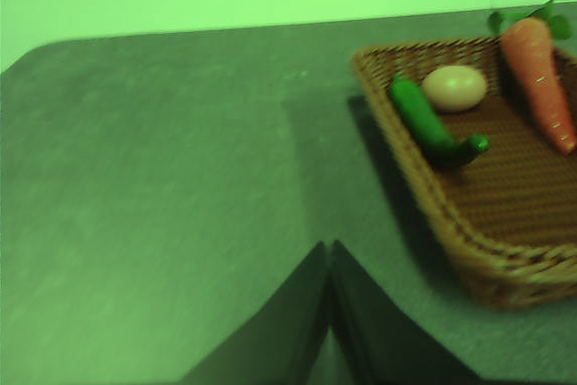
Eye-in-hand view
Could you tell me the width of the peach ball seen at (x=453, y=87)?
5.8 centimetres.

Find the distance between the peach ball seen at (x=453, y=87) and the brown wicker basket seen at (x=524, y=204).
13.4 centimetres.

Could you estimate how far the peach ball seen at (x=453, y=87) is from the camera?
41.0 centimetres.

